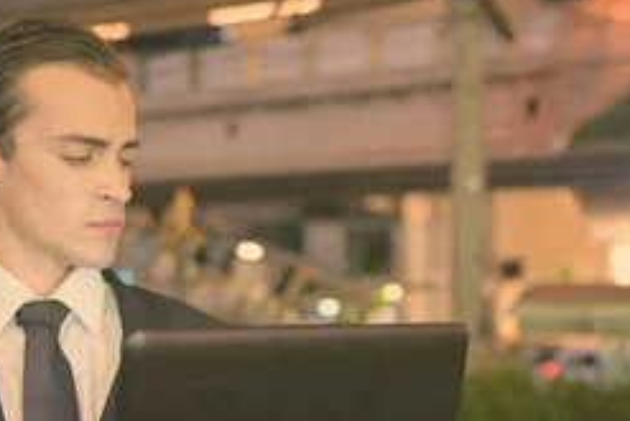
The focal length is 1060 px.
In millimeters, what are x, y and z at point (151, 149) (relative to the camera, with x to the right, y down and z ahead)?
(-3018, -1118, 19704)

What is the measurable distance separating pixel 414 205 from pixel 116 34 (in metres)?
10.3

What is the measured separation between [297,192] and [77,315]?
69.0 ft

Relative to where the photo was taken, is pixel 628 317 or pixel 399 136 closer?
pixel 628 317

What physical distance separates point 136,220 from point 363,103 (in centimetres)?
460

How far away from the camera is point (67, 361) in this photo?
4.74 ft

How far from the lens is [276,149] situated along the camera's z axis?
62.3 ft

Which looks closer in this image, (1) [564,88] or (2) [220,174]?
(1) [564,88]

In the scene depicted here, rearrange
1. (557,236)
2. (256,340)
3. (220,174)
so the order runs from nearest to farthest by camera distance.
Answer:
(256,340) → (220,174) → (557,236)

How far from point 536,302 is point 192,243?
655 cm

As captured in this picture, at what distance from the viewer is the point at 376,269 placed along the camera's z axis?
36.4 metres

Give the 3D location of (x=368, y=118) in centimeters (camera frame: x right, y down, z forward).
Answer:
(88, -152, 1835)

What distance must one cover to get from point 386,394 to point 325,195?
72.8 ft

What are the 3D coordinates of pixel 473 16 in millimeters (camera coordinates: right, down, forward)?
(1535, -1878, 10879)

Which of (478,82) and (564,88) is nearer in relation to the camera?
(478,82)

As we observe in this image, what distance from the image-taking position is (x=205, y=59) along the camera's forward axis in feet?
63.8

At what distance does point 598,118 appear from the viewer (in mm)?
18049

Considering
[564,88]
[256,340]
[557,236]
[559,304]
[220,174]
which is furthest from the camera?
[557,236]

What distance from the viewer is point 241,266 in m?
17.2

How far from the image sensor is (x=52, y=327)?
1.44 metres

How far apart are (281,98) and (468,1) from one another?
324 inches

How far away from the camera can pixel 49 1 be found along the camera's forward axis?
19743mm

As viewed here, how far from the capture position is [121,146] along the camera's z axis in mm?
1451
